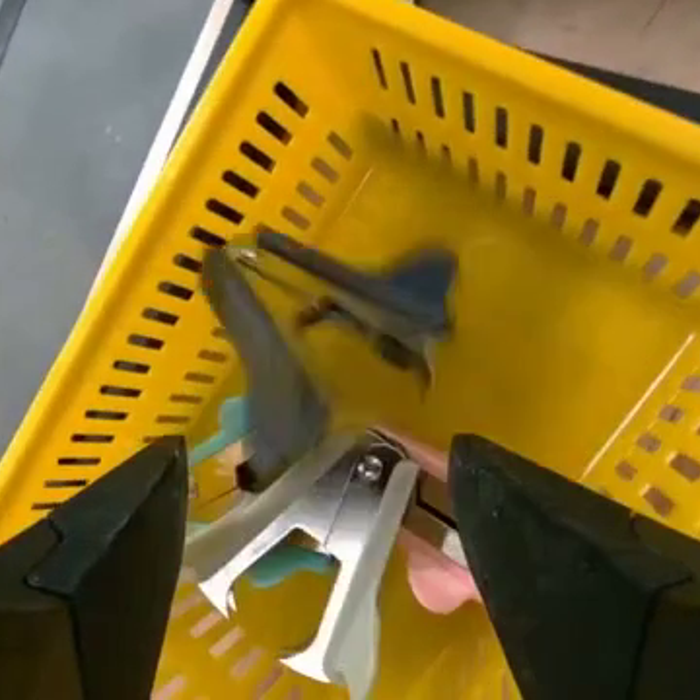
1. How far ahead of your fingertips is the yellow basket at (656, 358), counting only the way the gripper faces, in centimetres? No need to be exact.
3 cm
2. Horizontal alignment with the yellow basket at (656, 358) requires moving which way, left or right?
Right
